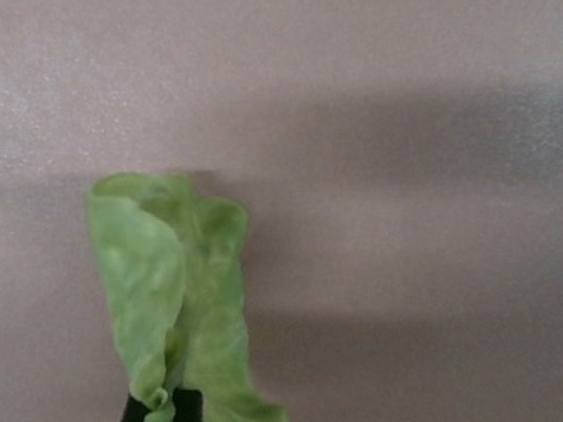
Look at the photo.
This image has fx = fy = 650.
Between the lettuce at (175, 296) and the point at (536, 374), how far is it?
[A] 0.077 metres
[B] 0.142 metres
[B] 0.142 metres
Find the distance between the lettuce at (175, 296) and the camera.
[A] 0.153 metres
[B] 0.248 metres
[A] 0.153 metres
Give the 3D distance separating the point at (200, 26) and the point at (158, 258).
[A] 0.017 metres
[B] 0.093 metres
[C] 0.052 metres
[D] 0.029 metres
[B] 0.093 metres
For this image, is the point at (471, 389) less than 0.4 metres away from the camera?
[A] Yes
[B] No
[A] Yes
